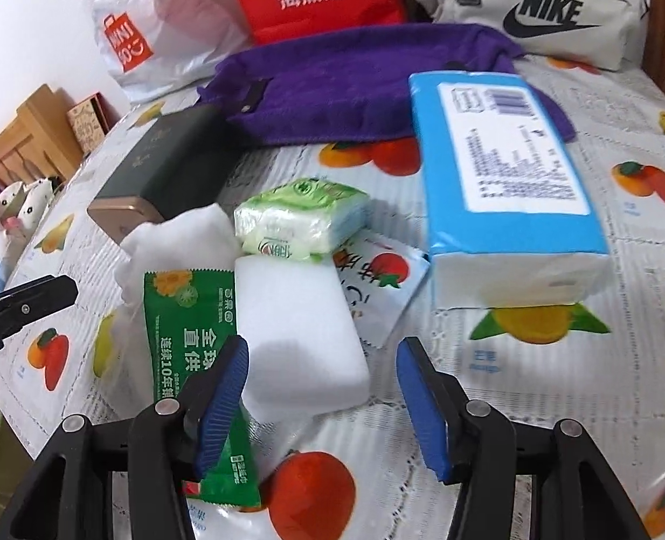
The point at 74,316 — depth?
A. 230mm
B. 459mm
A.
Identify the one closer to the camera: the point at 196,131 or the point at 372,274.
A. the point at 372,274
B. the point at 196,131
A.
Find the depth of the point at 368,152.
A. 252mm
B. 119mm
A.
